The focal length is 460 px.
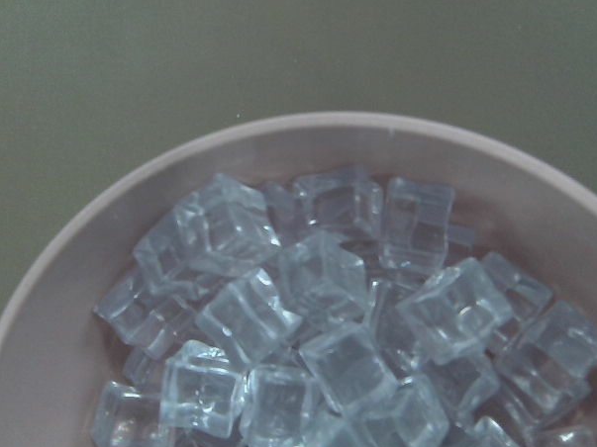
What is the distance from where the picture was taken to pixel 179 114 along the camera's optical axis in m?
0.221

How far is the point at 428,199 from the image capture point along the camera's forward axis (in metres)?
0.145

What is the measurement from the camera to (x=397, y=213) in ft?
0.488

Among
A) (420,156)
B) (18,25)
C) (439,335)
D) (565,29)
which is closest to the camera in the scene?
(420,156)

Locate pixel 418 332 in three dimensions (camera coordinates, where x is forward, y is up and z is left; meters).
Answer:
(0.150, -0.036, -0.039)

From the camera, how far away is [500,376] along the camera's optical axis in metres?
0.156

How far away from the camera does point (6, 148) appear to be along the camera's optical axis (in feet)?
0.752

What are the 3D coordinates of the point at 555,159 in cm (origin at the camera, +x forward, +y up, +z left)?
(20.6, 2.9, -11.6)

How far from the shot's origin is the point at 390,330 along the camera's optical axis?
15.4 cm

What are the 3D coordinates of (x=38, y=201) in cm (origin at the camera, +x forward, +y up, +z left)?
(22.9, 1.1, 12.9)

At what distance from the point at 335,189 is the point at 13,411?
0.119 metres

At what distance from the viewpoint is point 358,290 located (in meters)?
0.154

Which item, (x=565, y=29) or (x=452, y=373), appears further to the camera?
(x=565, y=29)

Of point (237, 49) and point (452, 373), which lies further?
point (237, 49)

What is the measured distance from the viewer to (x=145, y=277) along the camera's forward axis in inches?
5.98

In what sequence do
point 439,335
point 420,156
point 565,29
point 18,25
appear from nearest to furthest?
point 420,156 → point 439,335 → point 565,29 → point 18,25

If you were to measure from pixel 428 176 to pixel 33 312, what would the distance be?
0.122 meters

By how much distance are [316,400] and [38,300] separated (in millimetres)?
91

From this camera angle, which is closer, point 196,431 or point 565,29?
point 196,431

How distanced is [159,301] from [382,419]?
84 millimetres

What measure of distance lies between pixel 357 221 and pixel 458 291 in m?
0.040

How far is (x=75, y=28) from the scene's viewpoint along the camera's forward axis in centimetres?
22.4
